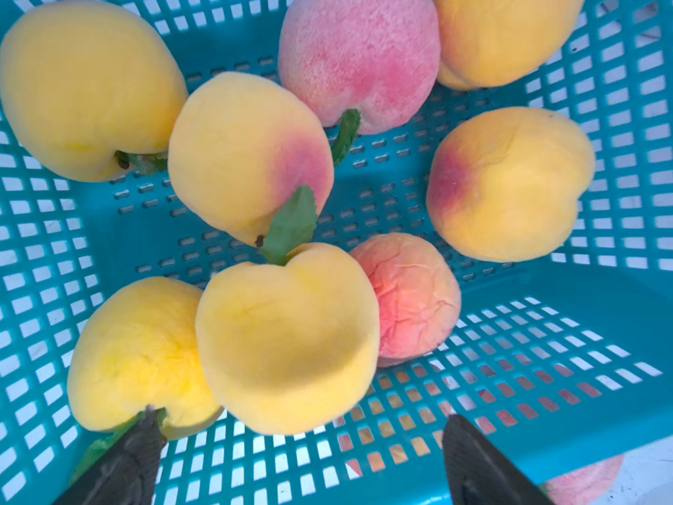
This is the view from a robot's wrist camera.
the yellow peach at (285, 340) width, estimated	2.7 inches
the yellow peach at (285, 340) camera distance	4.4 inches
